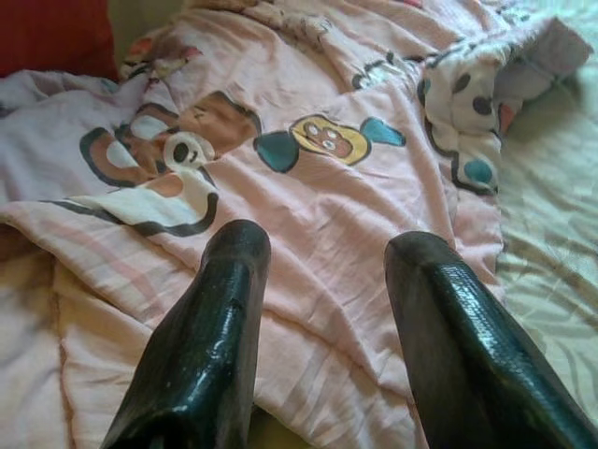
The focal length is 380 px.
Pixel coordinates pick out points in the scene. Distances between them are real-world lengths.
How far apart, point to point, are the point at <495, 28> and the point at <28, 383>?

approximately 78.0 centimeters

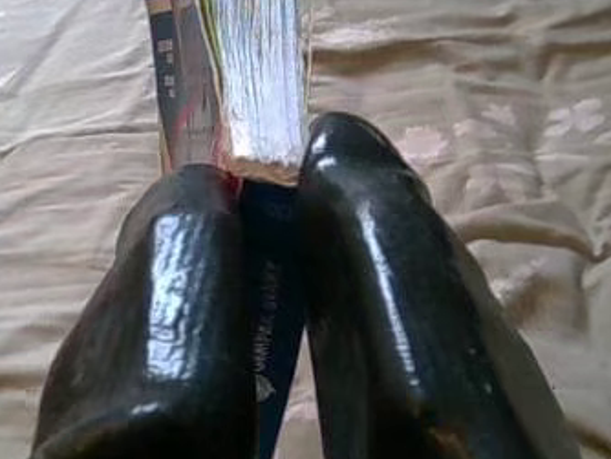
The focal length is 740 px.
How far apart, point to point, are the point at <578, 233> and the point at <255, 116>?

approximately 41.9 centimeters

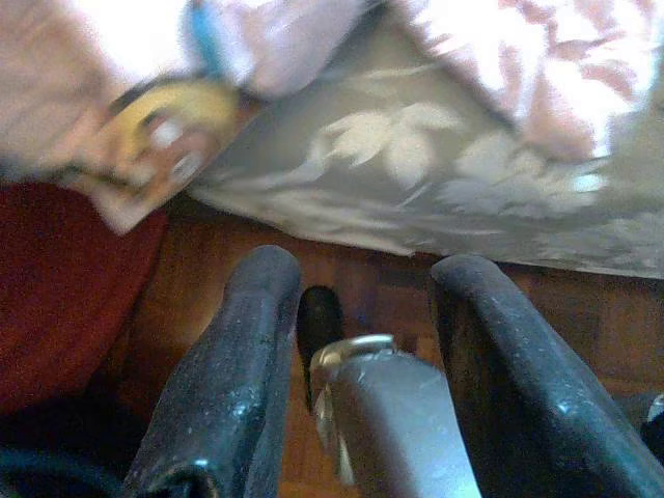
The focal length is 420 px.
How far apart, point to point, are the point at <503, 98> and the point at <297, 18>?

approximately 12.6 centimeters

